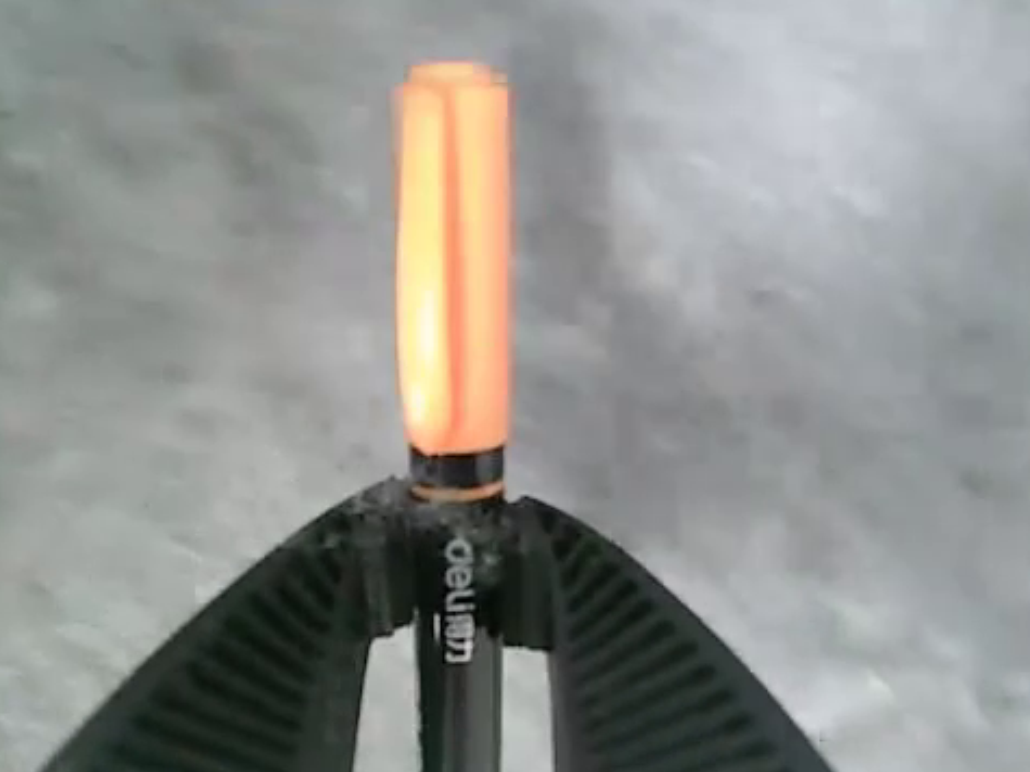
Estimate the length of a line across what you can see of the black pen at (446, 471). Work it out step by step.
Physical size ≈ 1.1 cm
Opposite edges: (410, 471), (504, 471)
Apparent size = 504 − 410 = 94 px
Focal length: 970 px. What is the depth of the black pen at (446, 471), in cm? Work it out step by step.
Depth = focal length × physical size / apparent size = 970 × 1.1 / 94 = 11.4 cm
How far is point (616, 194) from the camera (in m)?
0.134
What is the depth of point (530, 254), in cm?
13.6
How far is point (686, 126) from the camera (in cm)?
13.1
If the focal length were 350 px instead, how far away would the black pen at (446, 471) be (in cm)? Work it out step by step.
Depth = focal length × physical size / apparent size = 350 × 1.1 / 94 = 4.1 cm
